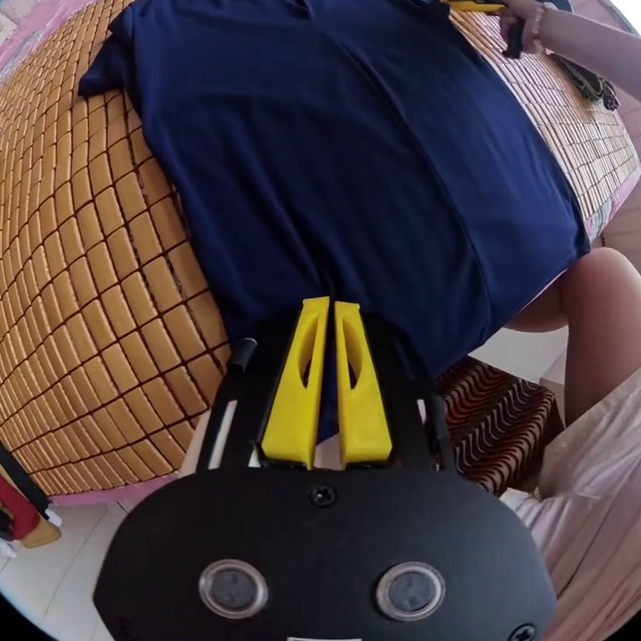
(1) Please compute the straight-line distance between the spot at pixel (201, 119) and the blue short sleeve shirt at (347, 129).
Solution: 140 millimetres
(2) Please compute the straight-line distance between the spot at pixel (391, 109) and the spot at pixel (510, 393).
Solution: 505 millimetres
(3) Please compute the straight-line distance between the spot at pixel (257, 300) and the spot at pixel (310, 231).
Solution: 72 millimetres
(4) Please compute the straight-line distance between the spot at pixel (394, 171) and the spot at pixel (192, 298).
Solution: 217 millimetres
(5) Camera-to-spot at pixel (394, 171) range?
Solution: 203 millimetres
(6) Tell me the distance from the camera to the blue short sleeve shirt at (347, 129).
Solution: 191 millimetres
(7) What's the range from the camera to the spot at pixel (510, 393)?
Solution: 389 millimetres
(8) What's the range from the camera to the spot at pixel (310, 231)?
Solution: 202 millimetres
